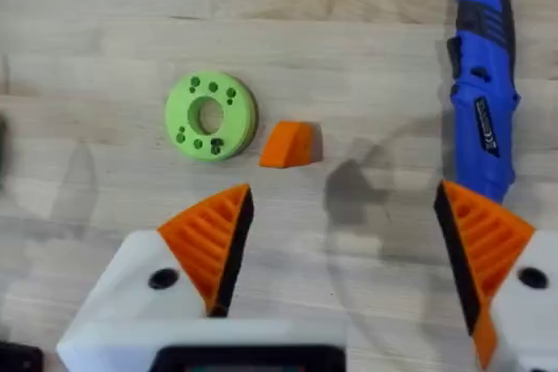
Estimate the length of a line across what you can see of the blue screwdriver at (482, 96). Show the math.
Physical size ≈ 5.3 cm
Edge pixels: (451, 98), (518, 95)
Apparent size = √((518 - 451)² + (98 - 95)²) = 67 px
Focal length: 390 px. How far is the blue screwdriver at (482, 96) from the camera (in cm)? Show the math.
Depth = focal length × physical size / apparent size = 390 × 5.3 / 67 = 30.9 cm
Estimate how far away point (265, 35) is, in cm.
37.7
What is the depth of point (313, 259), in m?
0.383
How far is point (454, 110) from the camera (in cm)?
32.7
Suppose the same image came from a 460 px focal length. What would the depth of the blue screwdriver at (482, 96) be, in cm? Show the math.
Depth = focal length × physical size / apparent size = 460 × 5.3 / 67 = 36.4 cm
